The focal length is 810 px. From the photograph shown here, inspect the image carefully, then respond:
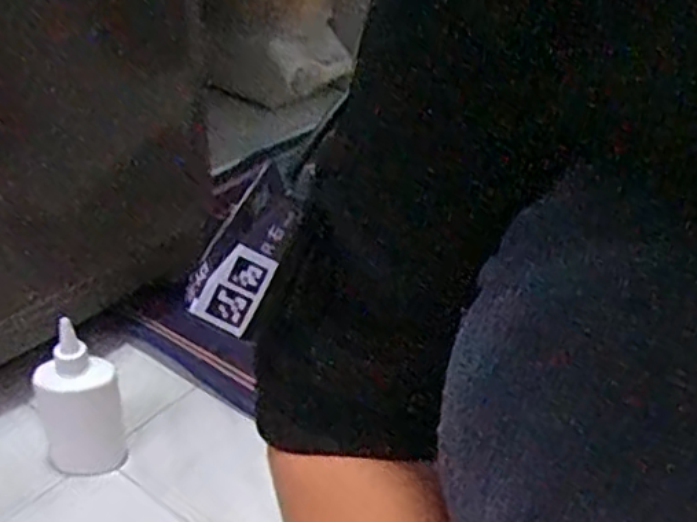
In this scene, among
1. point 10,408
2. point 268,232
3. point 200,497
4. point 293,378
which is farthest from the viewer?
point 10,408

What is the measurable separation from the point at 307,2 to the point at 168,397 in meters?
0.89

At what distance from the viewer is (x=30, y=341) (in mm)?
841

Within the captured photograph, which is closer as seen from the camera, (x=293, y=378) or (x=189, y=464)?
(x=293, y=378)

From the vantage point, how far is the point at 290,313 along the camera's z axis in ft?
1.07

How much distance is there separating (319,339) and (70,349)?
1.483 ft

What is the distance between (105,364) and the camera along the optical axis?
0.74 meters

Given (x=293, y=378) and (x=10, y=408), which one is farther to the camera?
(x=10, y=408)

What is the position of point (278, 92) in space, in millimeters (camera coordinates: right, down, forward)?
(-121, -290, 1399)

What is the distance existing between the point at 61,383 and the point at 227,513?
18.9 centimetres

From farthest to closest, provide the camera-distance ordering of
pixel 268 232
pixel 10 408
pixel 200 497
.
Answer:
1. pixel 10 408
2. pixel 200 497
3. pixel 268 232

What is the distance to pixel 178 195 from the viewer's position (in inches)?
37.60

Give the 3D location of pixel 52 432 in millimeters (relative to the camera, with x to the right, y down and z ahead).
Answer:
(-284, 165, 793)

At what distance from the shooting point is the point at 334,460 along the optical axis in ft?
1.10

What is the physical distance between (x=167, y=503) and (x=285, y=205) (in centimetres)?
53.2

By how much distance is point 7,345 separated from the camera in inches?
31.75

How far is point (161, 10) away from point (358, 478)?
0.60 m

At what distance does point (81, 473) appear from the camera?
2.587 feet

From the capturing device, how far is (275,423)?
35.6 cm

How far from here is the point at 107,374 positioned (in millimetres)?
747

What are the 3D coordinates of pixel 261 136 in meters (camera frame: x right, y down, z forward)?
(-0.149, -0.214, 1.400)

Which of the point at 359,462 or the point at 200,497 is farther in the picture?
the point at 200,497

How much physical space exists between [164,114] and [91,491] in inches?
15.21
